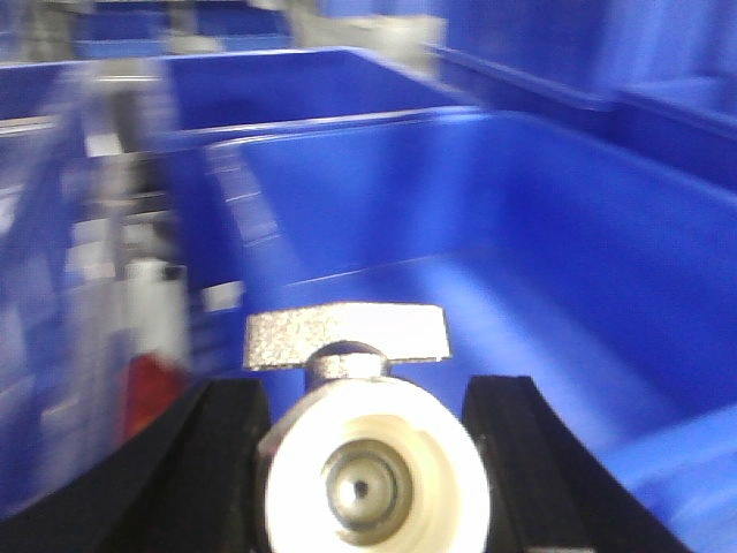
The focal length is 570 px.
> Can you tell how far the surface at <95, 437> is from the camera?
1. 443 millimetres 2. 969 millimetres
1. 443 millimetres
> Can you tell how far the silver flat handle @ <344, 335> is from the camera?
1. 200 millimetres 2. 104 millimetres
2. 104 millimetres
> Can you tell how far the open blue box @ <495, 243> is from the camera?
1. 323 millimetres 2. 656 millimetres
2. 656 millimetres
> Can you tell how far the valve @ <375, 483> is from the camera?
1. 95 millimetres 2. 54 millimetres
1. 95 millimetres
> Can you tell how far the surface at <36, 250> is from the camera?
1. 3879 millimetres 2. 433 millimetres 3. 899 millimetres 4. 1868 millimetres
2. 433 millimetres
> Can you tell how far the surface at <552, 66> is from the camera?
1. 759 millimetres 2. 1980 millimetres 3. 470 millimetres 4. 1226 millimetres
1. 759 millimetres
